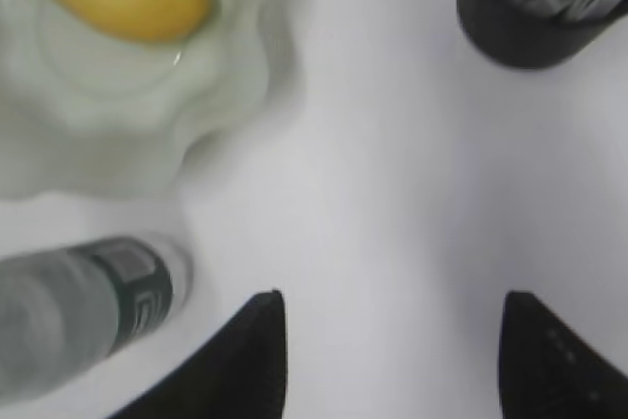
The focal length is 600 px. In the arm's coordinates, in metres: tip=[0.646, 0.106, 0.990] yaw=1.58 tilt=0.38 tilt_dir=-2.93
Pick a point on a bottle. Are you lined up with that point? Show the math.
Bottle: at (68, 306)
Spot straight below the gripper: (414, 242)
Gap right in the image ≈ -0.131 m
Gap up in the image ≈ -0.016 m
Image right, in the arm's axes = (cos(yaw), sin(yaw)) = (cos(1.58), sin(1.58)) = (-0.009, 1.000)
Image up, in the arm's axes = (-sin(yaw), cos(yaw)) = (-1.000, -0.009)
Move = gap right * image right + gap up * image up = -0.131 * (-0.009, 1.000) + (-0.016) * (-1.000, -0.009) = (0.017, -0.131) m
Target = tip + move = (0.646, 0.106) + (0.017, -0.131) = (0.663, -0.025) m
Length of the move = sqrt(0.017^2 + (-0.131)^2) = 0.132 m
Lined up (within 0.02 m)? 0.132 >= 0.02, so no
